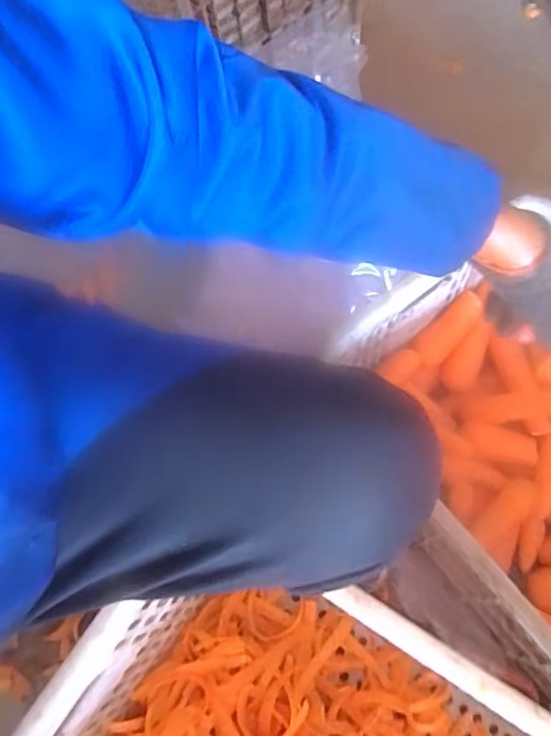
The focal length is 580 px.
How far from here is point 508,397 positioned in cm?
73.8

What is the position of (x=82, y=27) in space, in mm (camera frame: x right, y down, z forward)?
(-80, -152, 267)

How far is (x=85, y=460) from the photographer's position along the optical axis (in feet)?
1.237

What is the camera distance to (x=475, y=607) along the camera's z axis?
2.195 ft

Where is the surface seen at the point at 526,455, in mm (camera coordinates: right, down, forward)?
(341, 113, 726)

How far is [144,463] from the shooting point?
37.0 cm

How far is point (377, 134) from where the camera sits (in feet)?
1.137

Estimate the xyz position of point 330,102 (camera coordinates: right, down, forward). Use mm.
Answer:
(40, -169, 355)

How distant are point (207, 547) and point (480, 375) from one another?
1.772 ft

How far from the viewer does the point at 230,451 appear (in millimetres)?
360

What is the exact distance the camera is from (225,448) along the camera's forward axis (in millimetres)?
361

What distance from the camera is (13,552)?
0.281 meters

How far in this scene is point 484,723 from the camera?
694 millimetres
